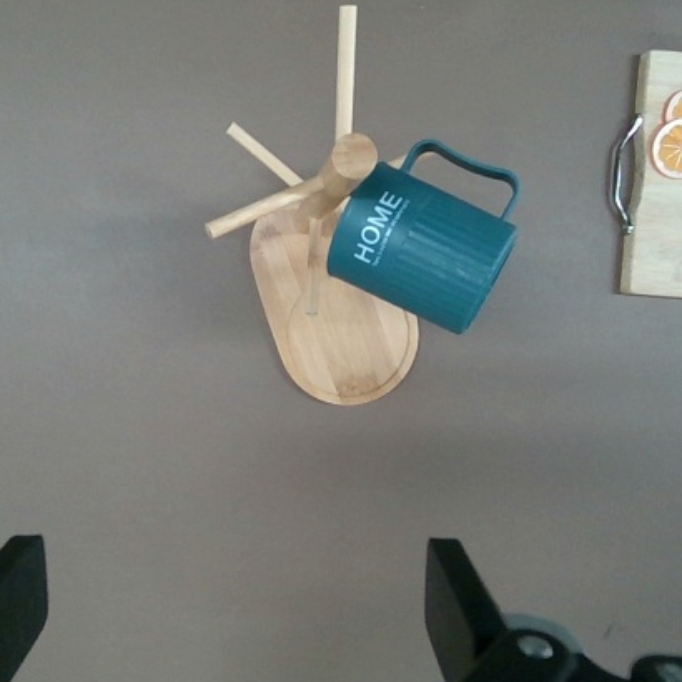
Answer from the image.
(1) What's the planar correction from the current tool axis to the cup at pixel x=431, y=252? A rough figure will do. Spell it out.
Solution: Ten centimetres to the right and nine centimetres up.
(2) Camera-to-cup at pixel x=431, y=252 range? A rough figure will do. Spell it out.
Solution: Thirty-seven centimetres.
